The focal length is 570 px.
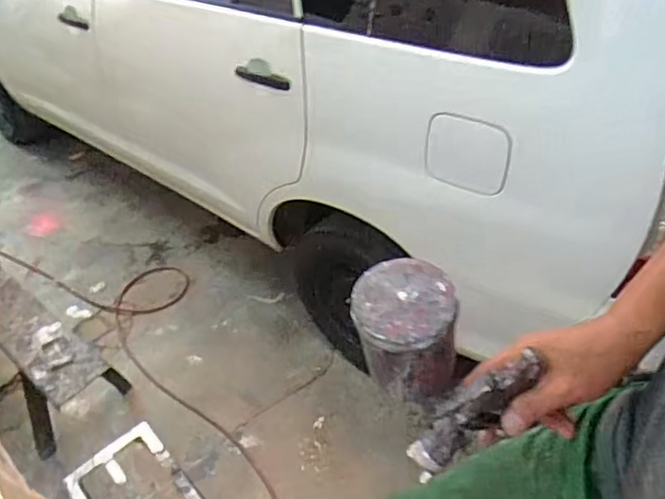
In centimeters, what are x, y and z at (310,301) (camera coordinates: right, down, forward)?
(-8.8, 20.5, 227.6)

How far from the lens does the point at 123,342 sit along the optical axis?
7.869 ft

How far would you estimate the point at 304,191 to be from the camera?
1767 mm

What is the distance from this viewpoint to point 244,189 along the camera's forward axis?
207.8cm

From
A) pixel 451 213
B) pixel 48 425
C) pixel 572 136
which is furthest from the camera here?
pixel 48 425

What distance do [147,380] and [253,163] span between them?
1017mm

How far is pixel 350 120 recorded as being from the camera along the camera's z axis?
1.570 meters

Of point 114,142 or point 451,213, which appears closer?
point 451,213

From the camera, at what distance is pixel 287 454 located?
78.46 inches

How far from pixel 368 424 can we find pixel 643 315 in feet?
5.660

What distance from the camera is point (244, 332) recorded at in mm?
2430

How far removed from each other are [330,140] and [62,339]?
109.7 centimetres

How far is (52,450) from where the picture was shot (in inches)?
80.50

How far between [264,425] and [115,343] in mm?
764

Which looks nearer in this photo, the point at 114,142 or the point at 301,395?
the point at 301,395

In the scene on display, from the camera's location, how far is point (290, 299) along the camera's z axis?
8.252 ft

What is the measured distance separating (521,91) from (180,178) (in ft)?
4.612

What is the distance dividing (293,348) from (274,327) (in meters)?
0.133

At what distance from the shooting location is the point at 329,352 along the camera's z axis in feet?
7.667

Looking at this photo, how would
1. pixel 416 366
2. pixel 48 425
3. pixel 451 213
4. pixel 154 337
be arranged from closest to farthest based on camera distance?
pixel 416 366 < pixel 451 213 < pixel 48 425 < pixel 154 337

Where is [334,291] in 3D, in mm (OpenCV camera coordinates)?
(9, 155, 2144)

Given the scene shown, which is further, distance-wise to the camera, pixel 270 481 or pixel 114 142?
pixel 114 142

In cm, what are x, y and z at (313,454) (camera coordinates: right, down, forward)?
(-6.7, 70.5, 199.8)
